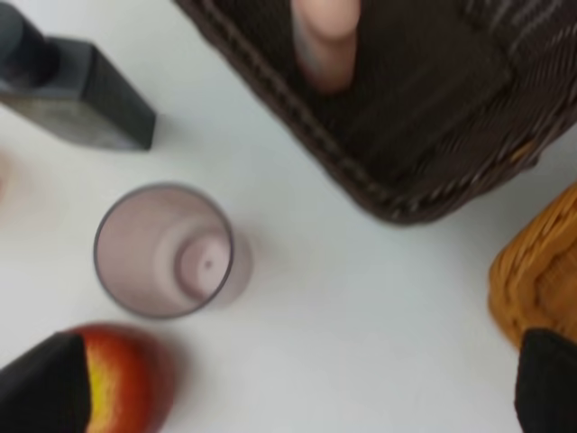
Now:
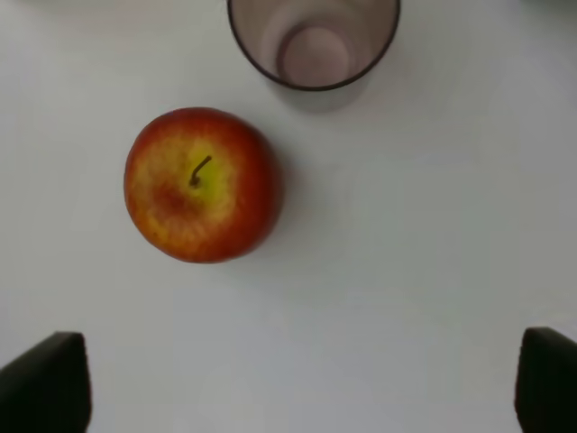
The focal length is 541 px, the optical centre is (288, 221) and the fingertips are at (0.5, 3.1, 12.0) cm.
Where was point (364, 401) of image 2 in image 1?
out of view
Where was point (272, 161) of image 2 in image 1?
[157, 369]
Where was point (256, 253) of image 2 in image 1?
out of view
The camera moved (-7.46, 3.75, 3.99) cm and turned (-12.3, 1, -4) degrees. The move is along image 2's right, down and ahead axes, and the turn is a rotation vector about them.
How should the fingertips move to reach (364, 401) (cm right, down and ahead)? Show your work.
Same point in image 1: out of view, so can't triangulate
Depth by eye ~ 33.1 cm
Right of the camera = (x - centre x) * depth / focal length = (364 - 288) * 33.1 / 541 = 4.6 cm
Down from the camera = (y - centre y) * depth / focal length = (401 - 221) * 33.1 / 541 = 11.0 cm
Offset = (right, down, depth) - fingertips = (4.6, 11.0, 33.1) - (0.5, 3.1, 12.0) = (4.1, 7.9, 21.1) cm
If I closed now, would that point be between the fingertips? no
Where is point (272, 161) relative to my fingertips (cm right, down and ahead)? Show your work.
Same point in image 1: (157, 369)
Lens distortion: small
With the camera's turn undone = (157, 369) rotated by (12.3, -1, 4) degrees = (146, 240)
Disparity in x = 146 - 272 = -126 px
Pixels from centre = 146 - 288 = -142 px
Depth = (focal length * move right - pixels from centre * move ahead) / disparity = (541 * (-7.46) - (-142) * 3.99) / (-126) = (-4035.86 - (-566.58)) / (-126) = -3469.28 / (-126) = 27.5 cm
Right of the camera = (x - centre x) * depth / focal length = (272 - 288) * 27.5 / 541 = -0.8 cm
Down from the camera = (y - centre y) * depth / focal length = (161 - 221) * 27.5 / 541 = -3.0 cm
Offset = (right, down, depth) - fingertips = (-0.8, -3.0, 27.5) - (0.5, 3.1, 12.0) = (-1.3, -6.1, 15.5) cm
If I closed now, would that point be between the fingertips? no
